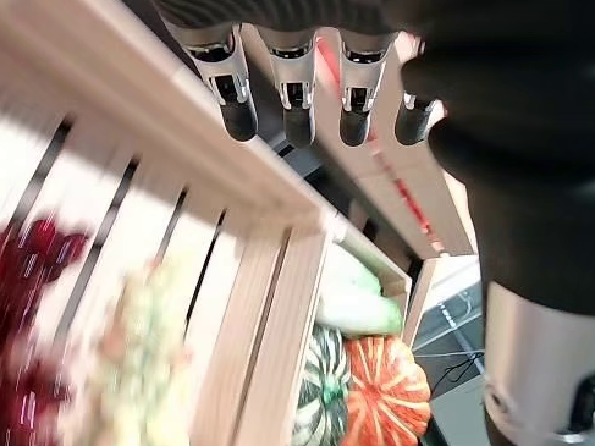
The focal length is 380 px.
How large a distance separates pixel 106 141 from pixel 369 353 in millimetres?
544

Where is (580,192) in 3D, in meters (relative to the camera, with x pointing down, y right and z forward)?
(-0.004, 0.041, 0.053)

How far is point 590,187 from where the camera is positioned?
2.05 inches

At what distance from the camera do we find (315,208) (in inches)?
20.14

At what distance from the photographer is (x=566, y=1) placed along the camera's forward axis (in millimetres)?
41

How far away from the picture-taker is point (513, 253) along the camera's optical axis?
0.222 feet

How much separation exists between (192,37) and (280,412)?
449mm

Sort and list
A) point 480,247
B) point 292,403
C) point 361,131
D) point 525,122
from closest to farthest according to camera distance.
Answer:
point 525,122 < point 480,247 < point 361,131 < point 292,403

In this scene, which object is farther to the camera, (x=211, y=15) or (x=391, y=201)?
(x=391, y=201)

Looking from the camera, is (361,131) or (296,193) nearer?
(361,131)

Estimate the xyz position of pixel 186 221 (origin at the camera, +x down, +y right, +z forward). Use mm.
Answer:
(-1, -132, 469)

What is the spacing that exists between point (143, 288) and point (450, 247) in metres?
0.59

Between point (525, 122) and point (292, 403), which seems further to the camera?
point (292, 403)

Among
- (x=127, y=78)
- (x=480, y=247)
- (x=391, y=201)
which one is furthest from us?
(x=391, y=201)

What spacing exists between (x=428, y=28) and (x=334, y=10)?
1.12 inches

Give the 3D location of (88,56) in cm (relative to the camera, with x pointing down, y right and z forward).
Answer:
(-13.6, -17.0, 32.9)

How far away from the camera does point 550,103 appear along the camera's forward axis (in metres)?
0.05

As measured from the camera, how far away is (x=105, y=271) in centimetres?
39.5

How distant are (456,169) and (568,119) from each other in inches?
0.76

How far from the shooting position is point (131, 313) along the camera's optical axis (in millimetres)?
403

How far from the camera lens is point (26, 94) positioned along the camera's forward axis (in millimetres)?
331

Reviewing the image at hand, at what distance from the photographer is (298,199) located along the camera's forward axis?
50.4cm

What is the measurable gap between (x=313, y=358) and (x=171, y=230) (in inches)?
9.69
